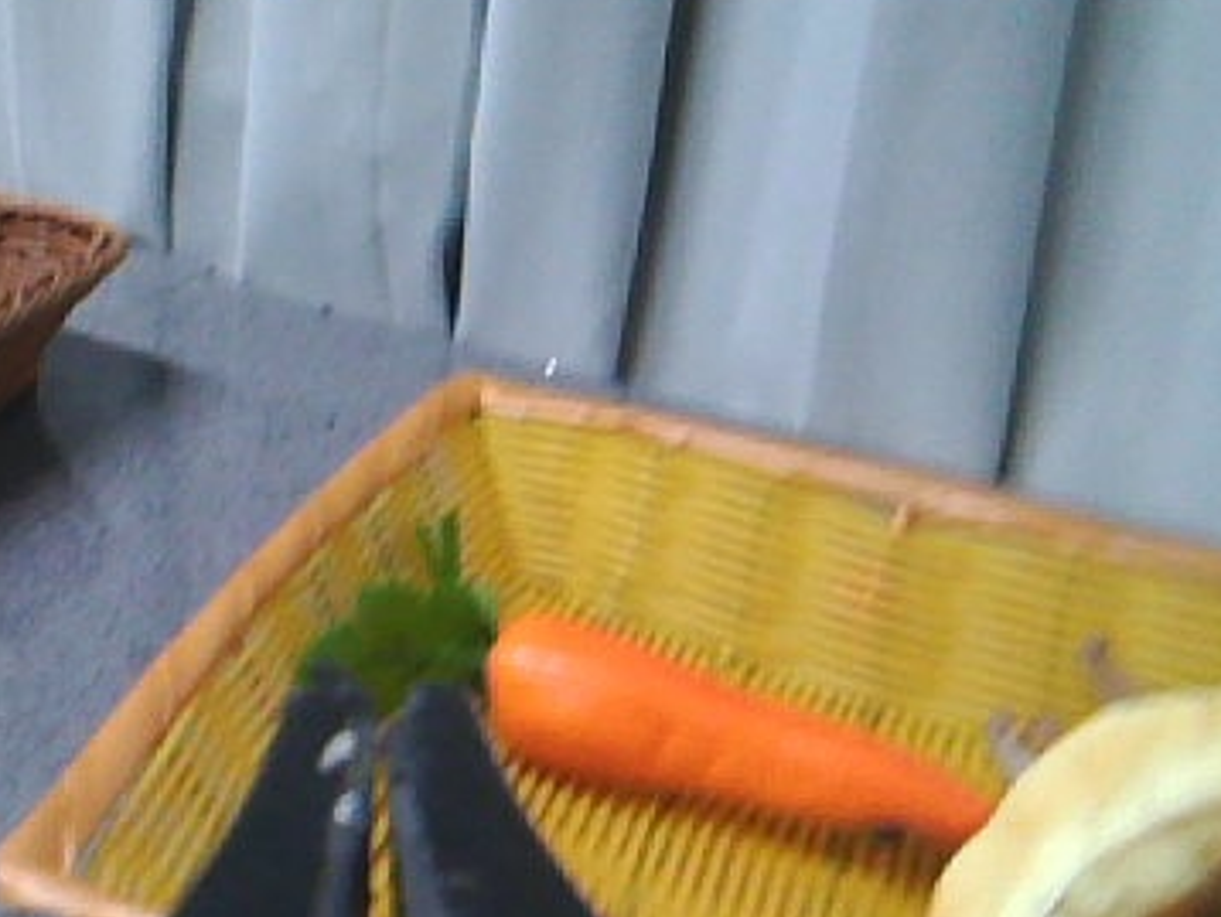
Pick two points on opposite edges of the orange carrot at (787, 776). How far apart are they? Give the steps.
Real span ~ 13.1 cm
Endpoints: (484, 666), (965, 841)
Span in the image = sqrt((965 - 484)**2 + (841 - 666)**2) = 512 px
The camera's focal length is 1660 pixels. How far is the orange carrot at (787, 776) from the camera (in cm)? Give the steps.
Distance from the camera = focal length * real span / span in the image = 1660 * 13.1 / 512 = 42.5 cm
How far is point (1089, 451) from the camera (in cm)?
67.7
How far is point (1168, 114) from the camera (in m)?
0.621
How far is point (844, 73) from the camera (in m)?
0.652
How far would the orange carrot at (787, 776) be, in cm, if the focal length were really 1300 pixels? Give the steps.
Distance from the camera = focal length * real span / span in the image = 1300 * 13.1 / 512 = 33.3 cm
